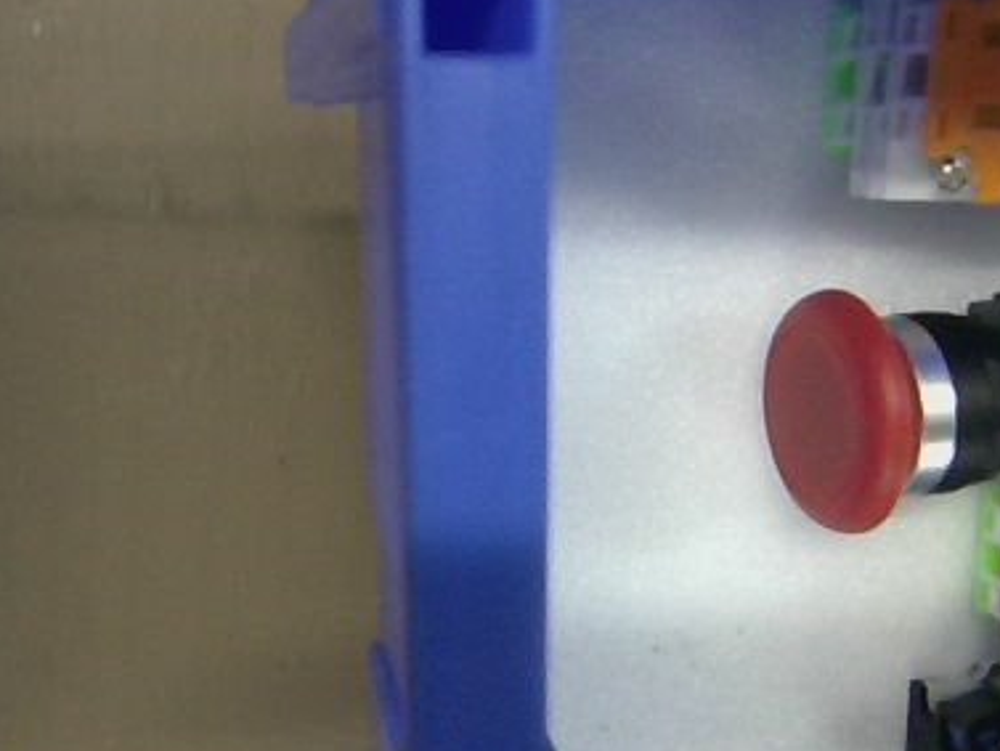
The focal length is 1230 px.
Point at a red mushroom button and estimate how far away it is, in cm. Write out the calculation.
Position in the image: (850, 409)
Edge pixels: (843, 293), (843, 532)
Apparent size = 532 - 293 = 239 px
Physical size ≈ 4.7 cm
Distance = focal length * physical size / apparent size = 1230 * 4.7 / 239 = 24.2 cm
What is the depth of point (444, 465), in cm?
9.9
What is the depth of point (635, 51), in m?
0.25
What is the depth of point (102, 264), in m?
0.29
